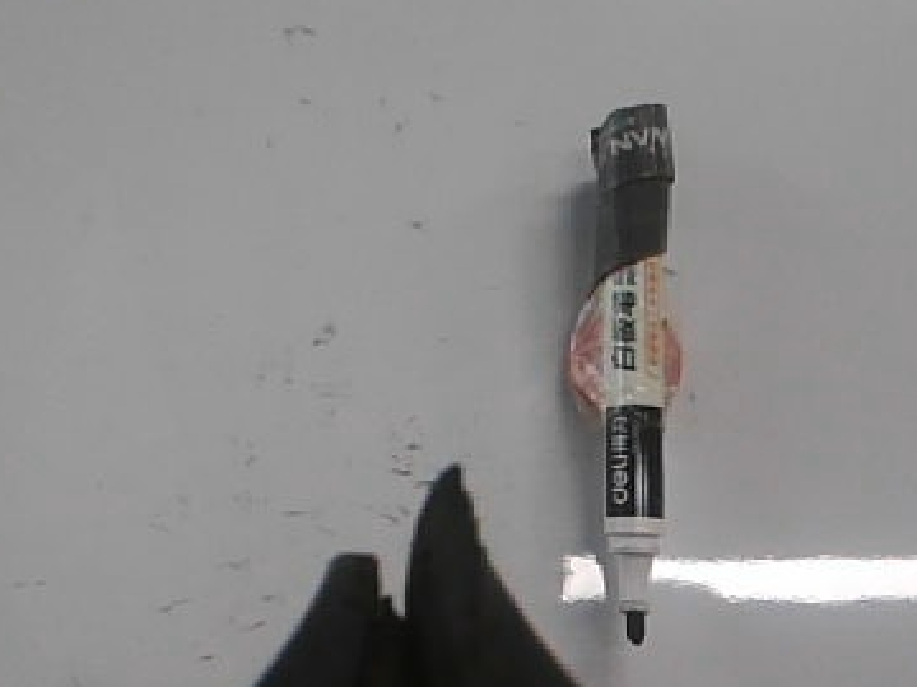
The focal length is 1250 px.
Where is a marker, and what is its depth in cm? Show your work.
Position in the image: (625, 347)
Edges: (626, 108), (626, 637)
Span in the image = 637 - 108 = 529 px
Physical span ≈ 13.6 cm
Distance from the camera = focal length × physical span / span in the image = 1250 × 13.6 / 529 = 32.1 cm
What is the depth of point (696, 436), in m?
0.336
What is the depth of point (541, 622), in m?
0.328
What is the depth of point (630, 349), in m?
0.317
